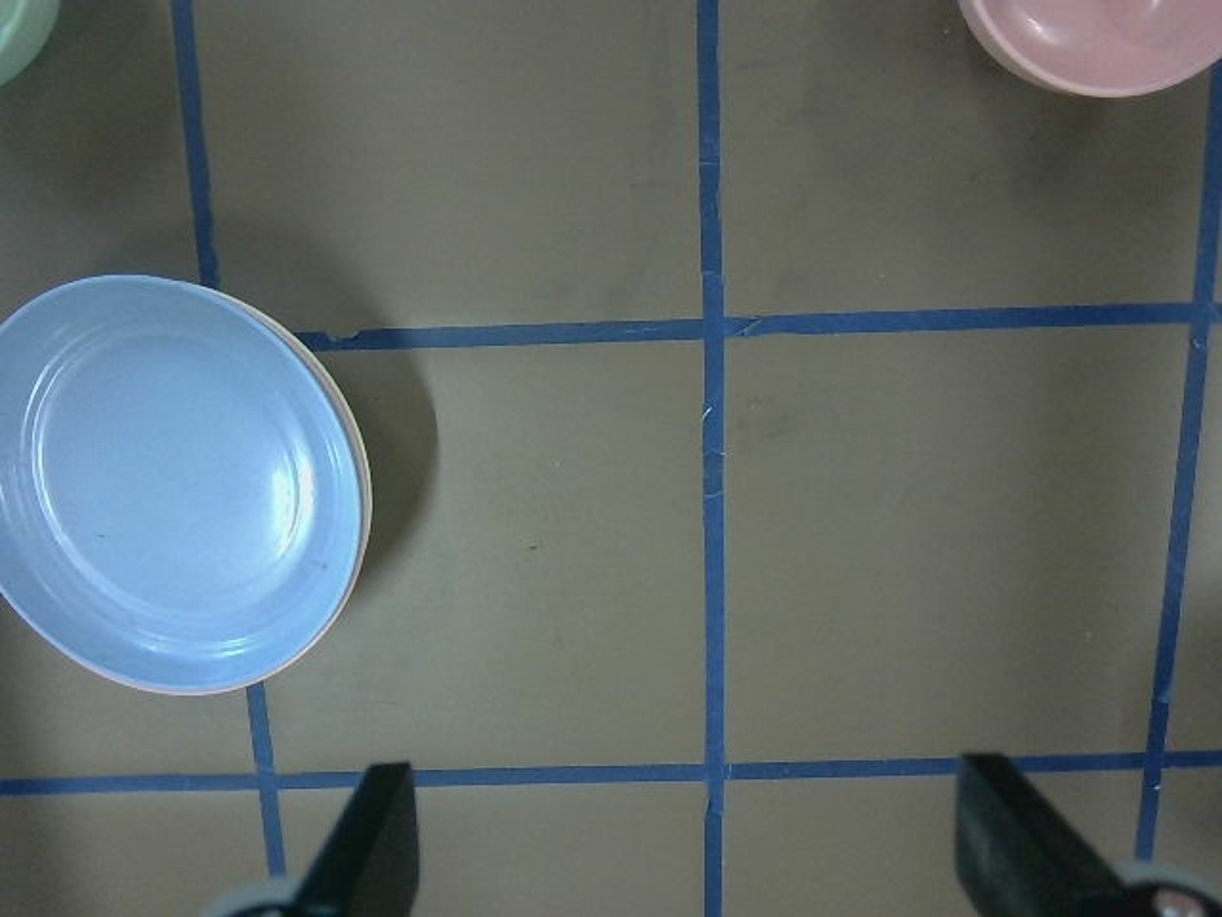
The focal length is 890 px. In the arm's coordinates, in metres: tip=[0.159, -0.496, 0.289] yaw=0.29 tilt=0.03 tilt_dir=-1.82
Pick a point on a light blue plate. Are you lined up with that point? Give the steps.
Light blue plate: at (184, 472)
Spot straight below the gripper: (647, 494)
Error right in the image: about -0.233 m
Error up in the image: about 0.017 m
Image right, in the arm's axes = (cos(yaw), sin(yaw)) = (cos(0.29), sin(0.29)) = (0.958, 0.286)
Image up, in the arm's axes = (-sin(yaw), cos(yaw)) = (-0.286, 0.958)
Move = error right * image right + error up * image up = -0.233 * (0.958, 0.286) + 0.017 * (-0.286, 0.958) = (-0.228, -0.050) m
Goal = tip + move = (0.159, -0.496) + (-0.228, -0.050) = (-0.069, -0.546) m
Distance to move = sqrt((-0.228)^2 + (-0.050)^2) = 0.233 m
Lined up (within 0.02 m)? 0.233 >= 0.02, so no
